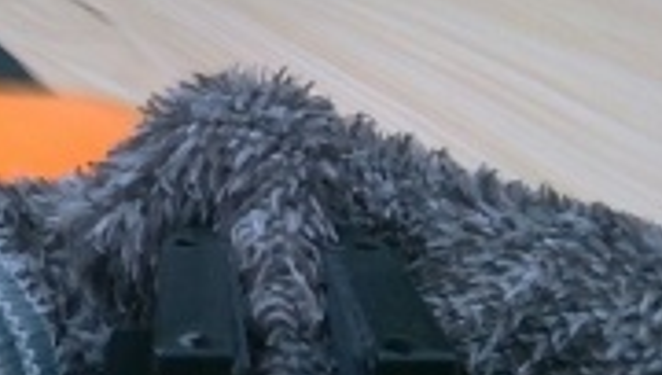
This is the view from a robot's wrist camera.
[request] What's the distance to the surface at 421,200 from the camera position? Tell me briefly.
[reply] 11.3 cm from the camera.
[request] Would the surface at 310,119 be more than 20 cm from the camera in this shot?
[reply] No.
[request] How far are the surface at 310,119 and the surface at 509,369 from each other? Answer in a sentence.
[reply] My estimate is 4.8 cm.
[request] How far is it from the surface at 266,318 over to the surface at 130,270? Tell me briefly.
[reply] approx 1.9 cm
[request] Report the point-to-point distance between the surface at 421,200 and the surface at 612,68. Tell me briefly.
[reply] approx 28.1 cm
